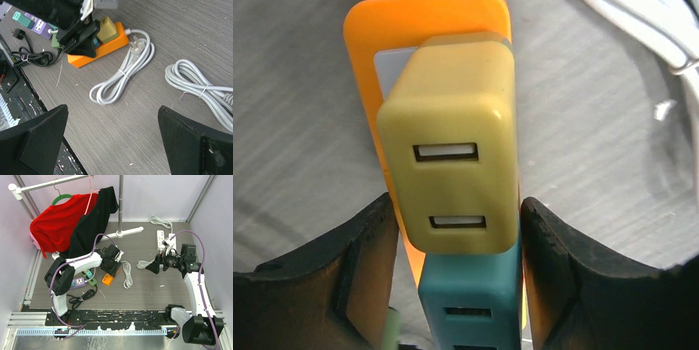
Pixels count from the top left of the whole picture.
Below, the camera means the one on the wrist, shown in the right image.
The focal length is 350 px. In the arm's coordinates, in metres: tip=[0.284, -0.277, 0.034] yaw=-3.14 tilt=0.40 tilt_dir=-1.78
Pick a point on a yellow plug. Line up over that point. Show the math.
Yellow plug: pixel (448, 144)
Going straight down, the gripper lands at: (456, 200)
Offset right in the image ≈ -0.006 m
Offset up in the image ≈ 0.055 m
Image right, in the arm's axes = (cos(yaw), sin(yaw)) = (cos(-3.14), sin(-3.14)) = (-1.000, -0.002)
Image up, in the arm's axes = (-sin(yaw), cos(yaw)) = (0.002, -1.000)
Move = offset right · image right + offset up · image up = -0.006 · (-1.000, -0.002) + 0.055 · (0.002, -1.000) = (0.006, -0.055) m
Target = tip + move = (0.284, -0.277) + (0.006, -0.055) = (0.290, -0.332) m
Length of the move = √(0.006² + (-0.055)²) = 0.055 m
Already lined up (within 0.02 m)? 0.055 ≥ 0.02, so no
